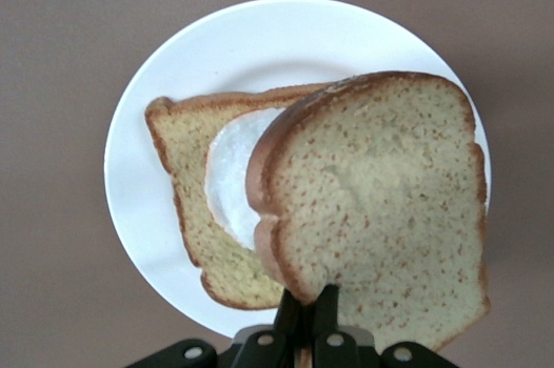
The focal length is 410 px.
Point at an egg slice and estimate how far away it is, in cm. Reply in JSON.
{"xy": [230, 150], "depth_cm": 21.6}
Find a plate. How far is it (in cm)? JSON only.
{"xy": [258, 45], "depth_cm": 22.0}
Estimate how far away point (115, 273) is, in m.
0.29
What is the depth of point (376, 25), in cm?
21.0
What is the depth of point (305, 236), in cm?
13.8
